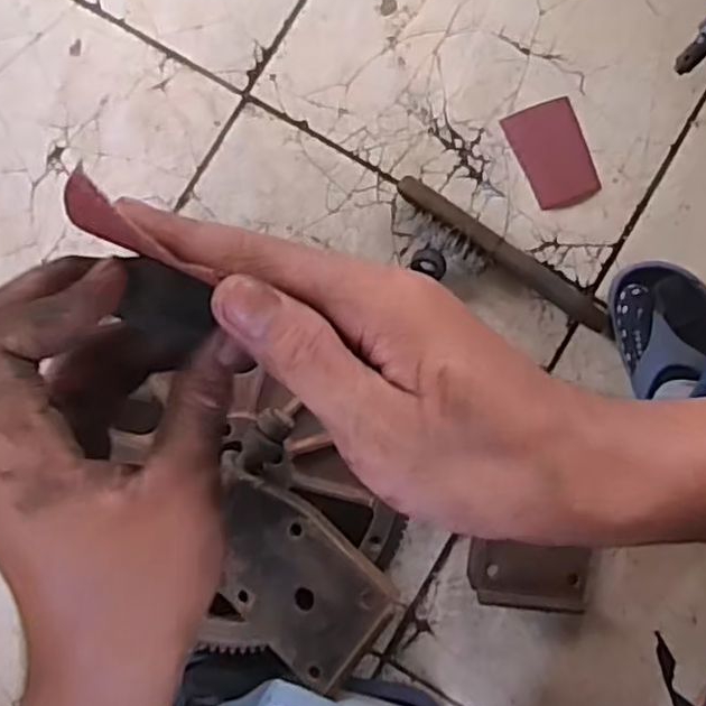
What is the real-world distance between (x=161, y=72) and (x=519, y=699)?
712 millimetres

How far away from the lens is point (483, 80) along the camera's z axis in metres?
0.727

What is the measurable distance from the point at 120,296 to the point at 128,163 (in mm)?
605

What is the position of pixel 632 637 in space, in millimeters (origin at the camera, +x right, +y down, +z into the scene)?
(263, 266, 691)

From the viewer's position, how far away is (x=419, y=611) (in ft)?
2.365

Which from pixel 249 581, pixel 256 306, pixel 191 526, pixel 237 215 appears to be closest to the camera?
pixel 256 306

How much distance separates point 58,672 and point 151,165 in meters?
0.628

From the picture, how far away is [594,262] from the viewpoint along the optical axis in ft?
2.319

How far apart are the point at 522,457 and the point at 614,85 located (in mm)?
624

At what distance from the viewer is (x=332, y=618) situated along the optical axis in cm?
65.8

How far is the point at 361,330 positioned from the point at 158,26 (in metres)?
0.688

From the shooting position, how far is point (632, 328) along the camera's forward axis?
0.660 m

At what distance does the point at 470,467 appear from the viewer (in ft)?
0.654

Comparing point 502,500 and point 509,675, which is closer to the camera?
point 502,500

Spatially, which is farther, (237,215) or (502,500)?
(237,215)

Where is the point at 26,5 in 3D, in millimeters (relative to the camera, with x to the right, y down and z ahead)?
(-340, -365, 792)

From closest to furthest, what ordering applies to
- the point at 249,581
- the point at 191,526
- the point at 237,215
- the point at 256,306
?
the point at 256,306 < the point at 191,526 < the point at 249,581 < the point at 237,215

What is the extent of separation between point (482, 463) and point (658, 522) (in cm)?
5.6

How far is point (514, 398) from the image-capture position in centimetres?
20.3

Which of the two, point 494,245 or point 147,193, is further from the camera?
point 147,193

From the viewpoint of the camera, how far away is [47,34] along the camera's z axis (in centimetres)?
79.2

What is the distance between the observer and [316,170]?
750 millimetres

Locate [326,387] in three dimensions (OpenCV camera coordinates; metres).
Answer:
(-0.006, 0.009, 0.198)
